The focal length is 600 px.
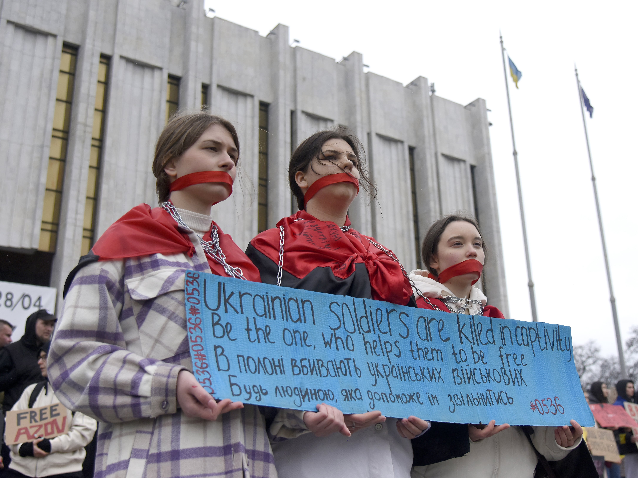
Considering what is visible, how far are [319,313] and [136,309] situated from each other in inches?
27.2

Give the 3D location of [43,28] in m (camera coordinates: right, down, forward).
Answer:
(-8.28, -6.35, 18.16)

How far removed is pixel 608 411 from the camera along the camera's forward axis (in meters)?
9.46

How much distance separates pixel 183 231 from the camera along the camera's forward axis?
2360 millimetres

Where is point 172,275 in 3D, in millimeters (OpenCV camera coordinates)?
(-516, 128, 2131)

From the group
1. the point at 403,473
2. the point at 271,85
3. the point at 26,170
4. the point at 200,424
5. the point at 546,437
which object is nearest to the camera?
the point at 200,424

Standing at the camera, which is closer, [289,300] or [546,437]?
[289,300]

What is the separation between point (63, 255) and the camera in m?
16.6

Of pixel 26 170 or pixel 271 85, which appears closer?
pixel 26 170

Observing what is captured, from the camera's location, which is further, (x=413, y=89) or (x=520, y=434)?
(x=413, y=89)

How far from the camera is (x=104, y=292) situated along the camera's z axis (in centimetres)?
206

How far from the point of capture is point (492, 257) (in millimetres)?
3977

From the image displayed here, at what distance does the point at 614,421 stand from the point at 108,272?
370 inches

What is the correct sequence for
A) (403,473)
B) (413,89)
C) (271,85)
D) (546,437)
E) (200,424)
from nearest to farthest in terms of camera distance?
1. (200,424)
2. (403,473)
3. (546,437)
4. (271,85)
5. (413,89)

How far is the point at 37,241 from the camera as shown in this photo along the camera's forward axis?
1685 centimetres

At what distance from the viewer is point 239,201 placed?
20.3 m

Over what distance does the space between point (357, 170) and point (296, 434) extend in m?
1.32

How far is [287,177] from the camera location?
23.0 m

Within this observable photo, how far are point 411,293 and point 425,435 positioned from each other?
653 millimetres

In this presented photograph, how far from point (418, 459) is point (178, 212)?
5.27ft

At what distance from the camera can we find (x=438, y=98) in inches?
1046

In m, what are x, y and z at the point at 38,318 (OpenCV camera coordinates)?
(-2.94, 0.83, 6.32)

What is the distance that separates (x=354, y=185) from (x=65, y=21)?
18.9 meters
